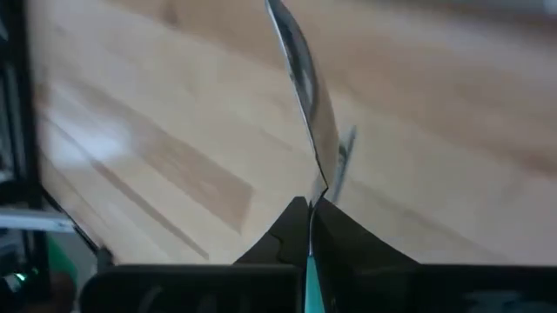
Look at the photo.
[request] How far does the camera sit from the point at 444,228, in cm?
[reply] about 14.7 centimeters
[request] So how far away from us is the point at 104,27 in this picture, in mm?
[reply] about 279 millimeters
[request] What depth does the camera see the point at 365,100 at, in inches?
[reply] about 6.2 inches
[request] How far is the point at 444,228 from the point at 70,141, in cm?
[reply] about 44.1 centimeters
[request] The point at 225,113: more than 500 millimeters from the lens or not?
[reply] no
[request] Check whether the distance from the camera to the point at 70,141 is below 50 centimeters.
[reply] yes
